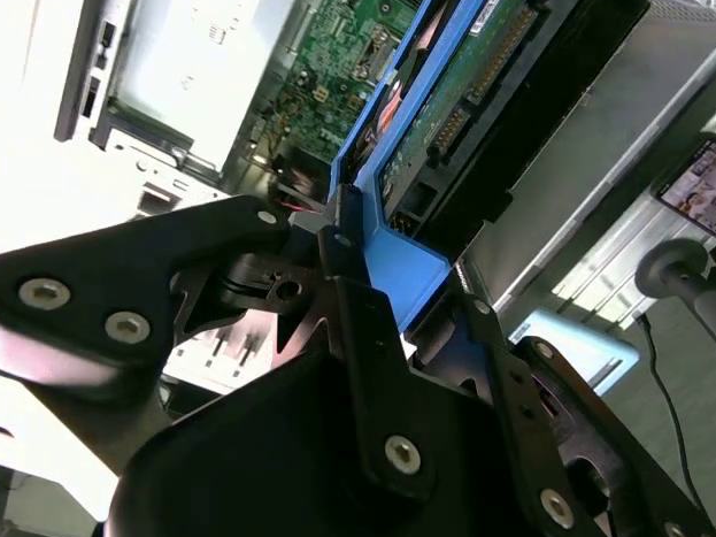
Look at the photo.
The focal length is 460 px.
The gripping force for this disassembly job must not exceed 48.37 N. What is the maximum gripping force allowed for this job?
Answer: The maximum gripping force allowed is 48.37 N.
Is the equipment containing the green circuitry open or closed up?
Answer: It is open, with the circuitry inside exposed.
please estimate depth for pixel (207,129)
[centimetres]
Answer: 29.6
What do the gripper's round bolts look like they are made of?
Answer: They look like they are made of metal.
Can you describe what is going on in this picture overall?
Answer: A black gripper with bolted joints reaches in beside a bright blue part next to some electronics. Green circuit boards and metal casing are visible beyond it. A screen showing a picture and a black cable are off to the right.
